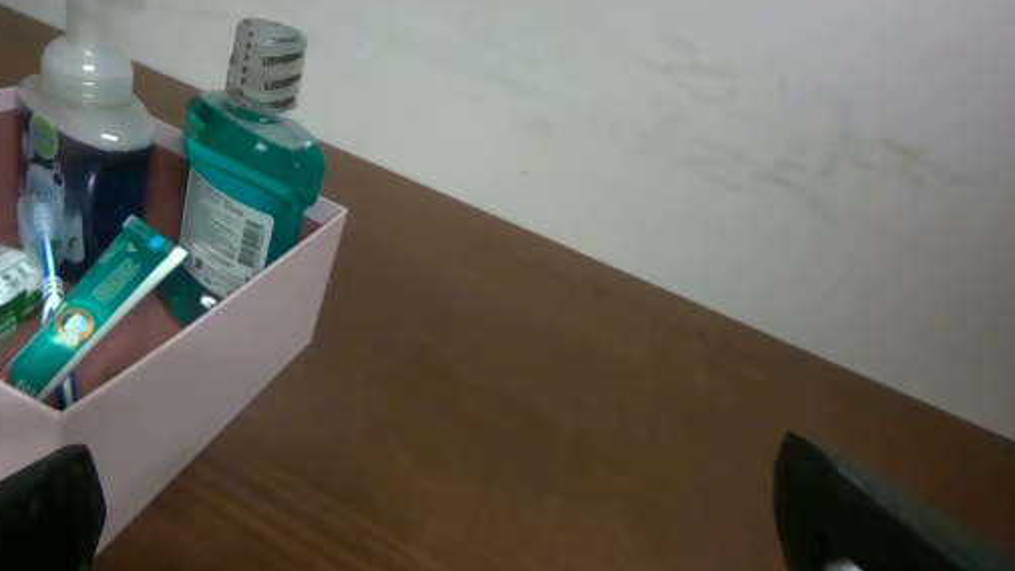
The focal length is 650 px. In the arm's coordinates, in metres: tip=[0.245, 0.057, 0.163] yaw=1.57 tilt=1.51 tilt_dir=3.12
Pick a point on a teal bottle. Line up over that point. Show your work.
Teal bottle: at (256, 161)
Spot straight below the gripper: below the image
Offset right in the image ~ -0.061 m
Offset up in the image ~ 0.212 m
Image right, in the arm's axes = (cos(yaw), sin(yaw)) = (cos(1.57), sin(1.57)) = (0.001, 1.000)
Image up, in the arm's axes = (-sin(yaw), cos(yaw)) = (-1.000, 0.001)
Move = offset right * image right + offset up * image up = -0.061 * (0.001, 1.000) + 0.212 * (-1.000, 0.001) = (-0.212, -0.061) m
Target = tip + move = (0.245, 0.057) + (-0.212, -0.061) = (0.033, -0.004) m
Length of the move = sqrt((-0.212)**2 + (-0.061)**2) = 0.221 m
Lined up already (within 0.02 m)? 0.221 >= 0.02, so no
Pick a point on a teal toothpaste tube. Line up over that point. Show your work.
Teal toothpaste tube: at (141, 256)
Spot straight below the gripper: below the image
Offset right in the image ~ -0.106 m
Offset up in the image ~ 0.215 m
Image right, in the arm's axes = (cos(yaw), sin(yaw)) = (cos(1.57), sin(1.57)) = (0.001, 1.000)
Image up, in the arm's axes = (-sin(yaw), cos(yaw)) = (-1.000, 0.001)
Move = offset right * image right + offset up * image up = -0.106 * (0.001, 1.000) + 0.215 * (-1.000, 0.001) = (-0.215, -0.106) m
Target = tip + move = (0.245, 0.057) + (-0.215, -0.106) = (0.030, -0.049) m
Length of the move = sqrt((-0.215)**2 + (-0.106)**2) = 0.240 m
Lined up already (within 0.02 m)? 0.240 >= 0.02, so no
